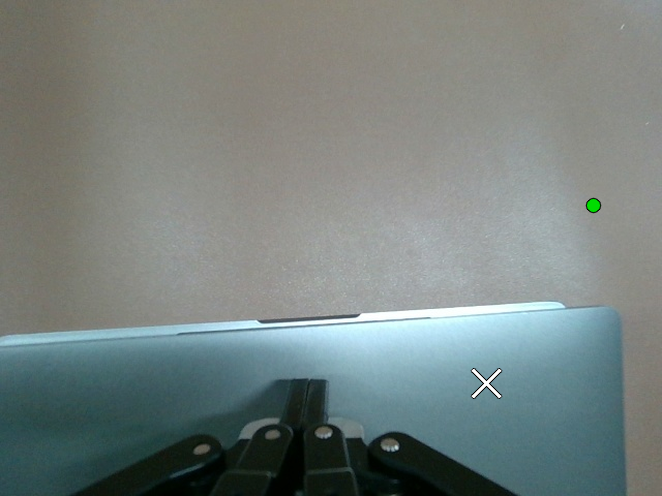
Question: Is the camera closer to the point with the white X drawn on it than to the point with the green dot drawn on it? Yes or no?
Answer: Yes

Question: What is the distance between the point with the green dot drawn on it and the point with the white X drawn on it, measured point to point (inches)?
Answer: 5.5 in

